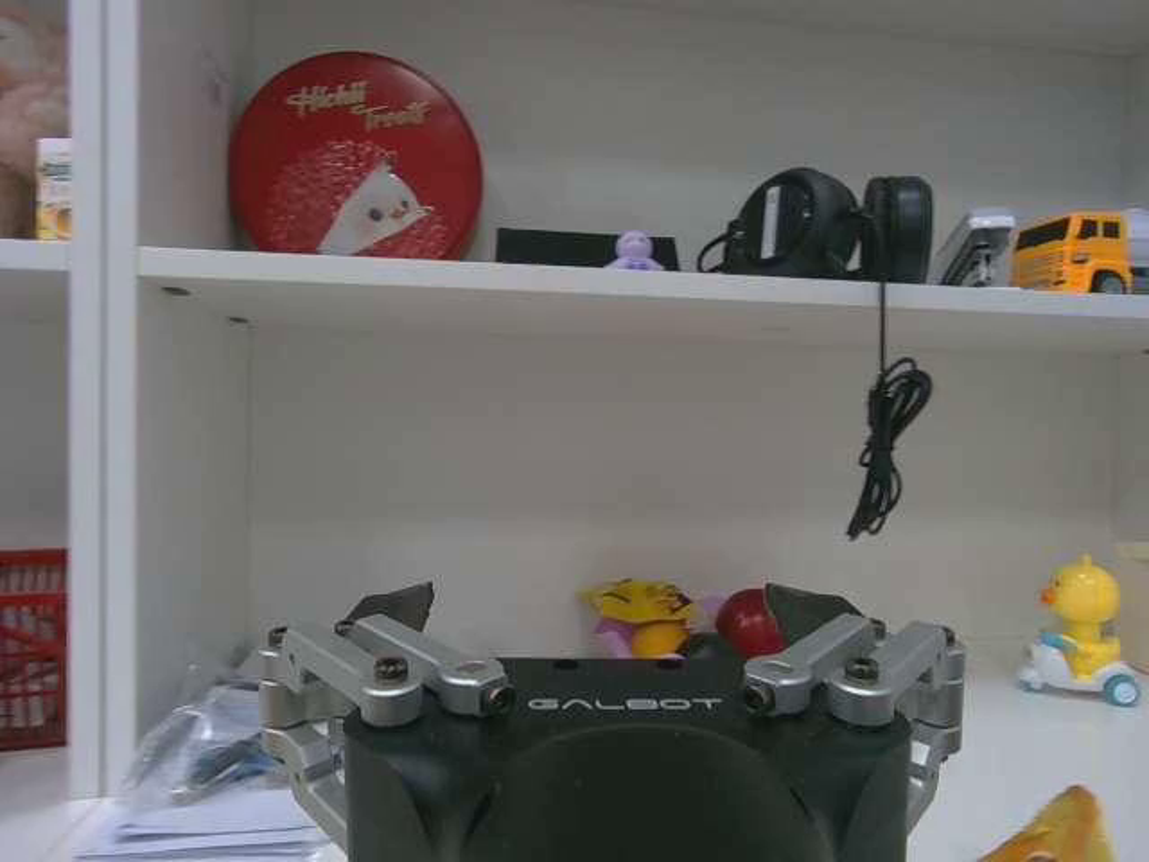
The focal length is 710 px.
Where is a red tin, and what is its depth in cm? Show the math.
Pixel: (354, 157)
Edge pixels: (230, 147), (480, 159)
Size in the image = sqrt((480 - 230)^2 + (159 - 147)^2) = 250 px
Real size ≈ 21.4 cm
Depth = focal length * real size / size in the image = 710 * 21.4 / 250 = 60.8 cm
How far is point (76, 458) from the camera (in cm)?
43.4
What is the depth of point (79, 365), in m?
0.43
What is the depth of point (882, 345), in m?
0.50
